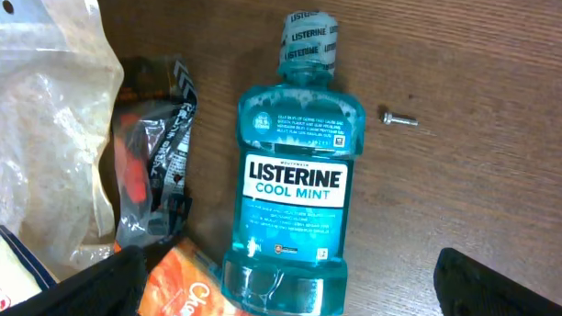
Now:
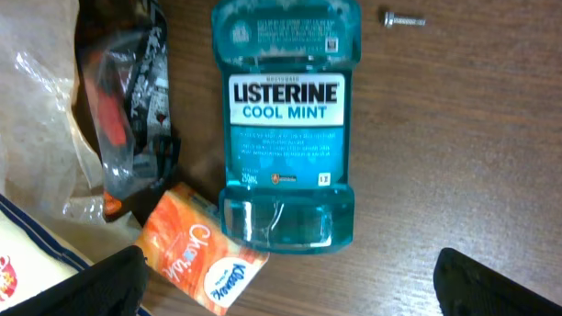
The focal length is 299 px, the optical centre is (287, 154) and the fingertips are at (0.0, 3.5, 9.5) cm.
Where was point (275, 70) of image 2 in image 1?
[289, 155]
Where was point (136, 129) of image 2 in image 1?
[153, 187]
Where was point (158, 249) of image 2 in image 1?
[156, 303]
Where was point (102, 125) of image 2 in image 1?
[126, 183]
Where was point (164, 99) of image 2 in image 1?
[183, 162]
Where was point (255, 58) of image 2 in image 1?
[273, 143]
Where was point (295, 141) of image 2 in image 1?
[299, 217]
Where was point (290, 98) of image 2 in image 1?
[299, 180]
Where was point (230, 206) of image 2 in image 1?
[233, 269]
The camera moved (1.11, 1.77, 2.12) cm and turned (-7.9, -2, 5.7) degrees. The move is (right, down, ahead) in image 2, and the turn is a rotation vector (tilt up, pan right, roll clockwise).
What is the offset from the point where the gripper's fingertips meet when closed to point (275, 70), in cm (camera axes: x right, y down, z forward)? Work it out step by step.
Match in image 1: (289, 155)
Lens distortion: small
Without the rotation = (289, 155) rotated by (7.9, 2, -5.7) degrees = (298, 113)
Parallax in y = 113 - 70 = 43 px
Pixels from centre = 113 - 154 = -41 px
Depth = (focal length · move down - pixels from centre · move ahead) / parallax = (299 · 1.77 - (-41) · 2.12) / 43 = (529.23 - (-86.92)) / 43 = 616.15 / 43 = 14.3 cm
Right of the camera = (x - centre x) · depth / focal length = (275 - 287) · 14.3 / 299 = -0.6 cm
Down from the camera = (y - centre y) · depth / focal length = (70 - 154) · 14.3 / 299 = -4.0 cm
From the fingertips = (right, down, depth) - fingertips = (-0.6, -4.0, 14.3) - (0.0, 3.5, 9.5) = (-0.6, -7.5, 4.8) cm
Is that point where the fingertips would close? no
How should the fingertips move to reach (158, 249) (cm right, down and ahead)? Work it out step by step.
Match in image 1: (156, 303)
Lens distortion: small
Without the rotation = (156, 303) rotated by (7.9, 2, -5.7) degrees = (188, 264)
Parallax in x = 188 - 158 = 30 px
Pixels from centre = 188 - 287 = -99 px
Depth = (focal length · move right - pixels from centre · move ahead) / parallax = (299 · 1.11 - (-99) · 2.12) / 30 = (331.89 - (-209.88)) / 30 = 541.77 / 30 = 18.1 cm
Right of the camera = (x - centre x) · depth / focal length = (158 - 287) · 18.1 / 299 = -7.8 cm
Down from the camera = (y - centre y) · depth / focal length = (249 - 154) · 18.1 / 299 = 5.8 cm
From the fingertips = (right, down, depth) - fingertips = (-7.8, 5.8, 18.1) - (0.0, 3.5, 9.5) = (-7.8, 2.3, 8.6) cm
Is that point where the fingertips would close? no
